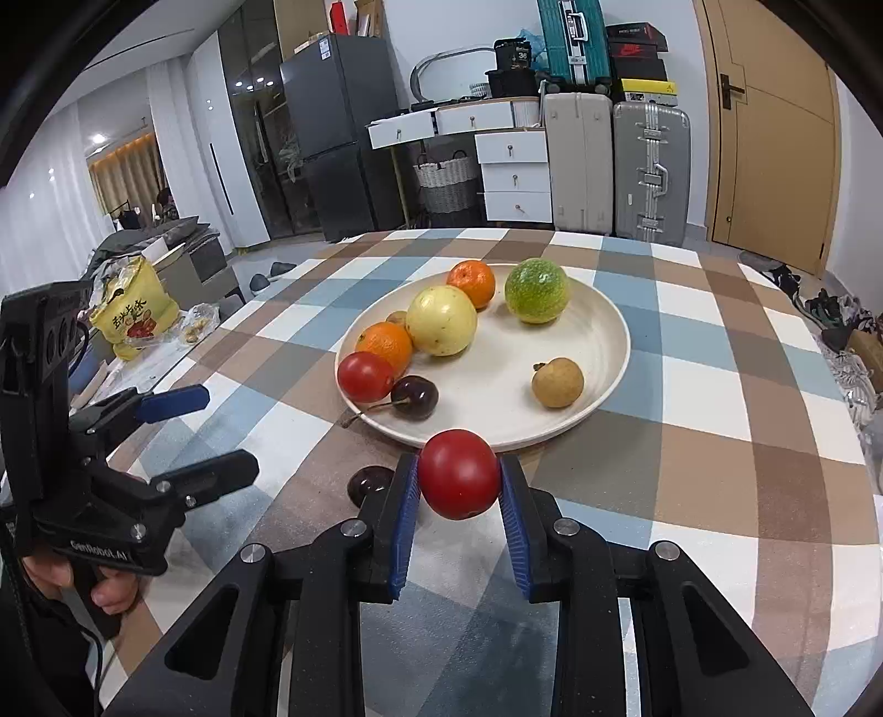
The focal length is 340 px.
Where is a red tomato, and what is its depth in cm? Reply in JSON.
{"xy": [458, 469], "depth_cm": 10.8}
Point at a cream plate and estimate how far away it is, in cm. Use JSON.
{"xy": [485, 396], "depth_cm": 24.4}
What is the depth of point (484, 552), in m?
0.16
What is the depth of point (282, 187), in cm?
246.8
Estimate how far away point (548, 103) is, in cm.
123.2
